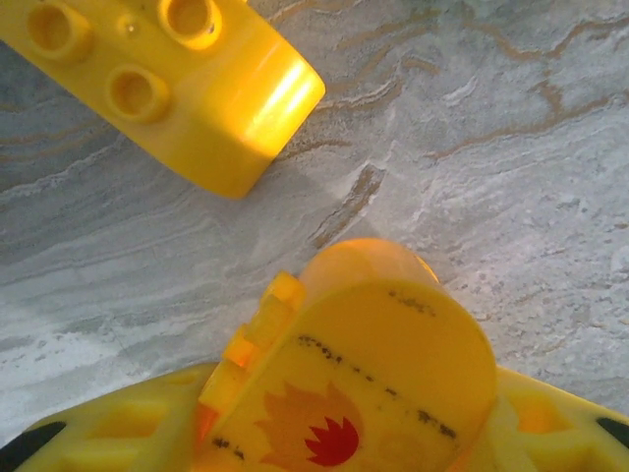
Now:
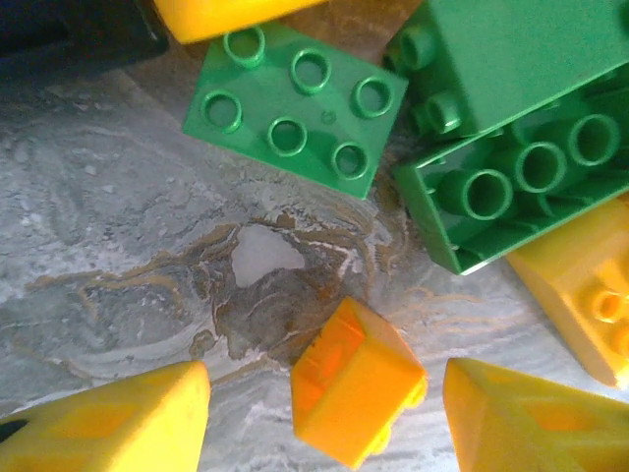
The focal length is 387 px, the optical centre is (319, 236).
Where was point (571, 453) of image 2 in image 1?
on the gripper
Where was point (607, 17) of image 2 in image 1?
out of view
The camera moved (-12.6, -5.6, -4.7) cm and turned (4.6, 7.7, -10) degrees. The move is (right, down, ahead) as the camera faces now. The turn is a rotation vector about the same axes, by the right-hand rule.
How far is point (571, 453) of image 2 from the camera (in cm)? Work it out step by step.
Same point in image 1: it moves with the camera, so can't triangulate
Depth by eye ≈ 5.5 cm
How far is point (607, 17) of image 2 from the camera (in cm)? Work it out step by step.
Same point in image 1: out of view, so can't triangulate
Depth by eye ≈ 8.5 cm
